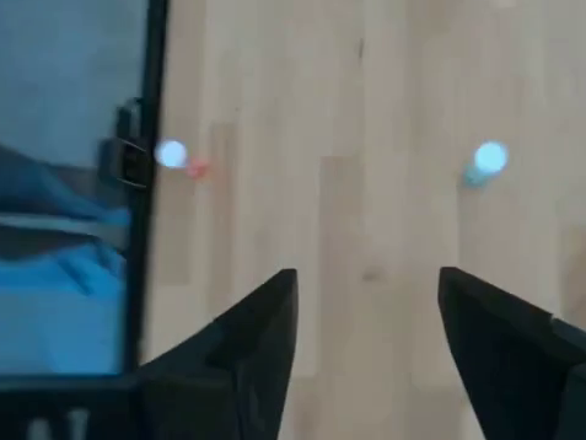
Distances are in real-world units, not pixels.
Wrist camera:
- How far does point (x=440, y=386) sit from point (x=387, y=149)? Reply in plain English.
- Point (x=387, y=149) and point (x=440, y=386) are 241 mm apart.
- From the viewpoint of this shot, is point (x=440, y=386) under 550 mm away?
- Yes.
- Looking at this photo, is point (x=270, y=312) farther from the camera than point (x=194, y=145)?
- No.
